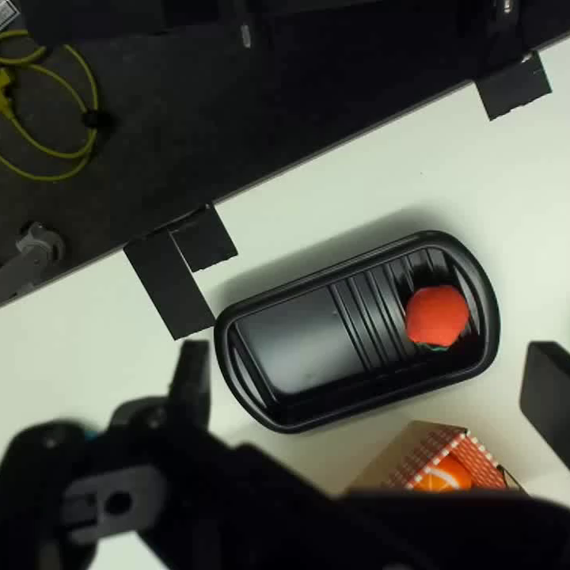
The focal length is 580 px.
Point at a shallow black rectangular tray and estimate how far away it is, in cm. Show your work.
Pixel: (321, 361)
Edges: (229, 386), (490, 287)
Size in pixels = √((490 − 229)² + (386 − 287)²) = 279 px
True size ≈ 26.1 cm
Depth = focal length × true size ÷ size in pixels = 580 × 26.1 ÷ 279 = 54.3 cm
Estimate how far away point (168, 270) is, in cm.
56.9
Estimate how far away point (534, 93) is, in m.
0.460
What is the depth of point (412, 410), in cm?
59.4
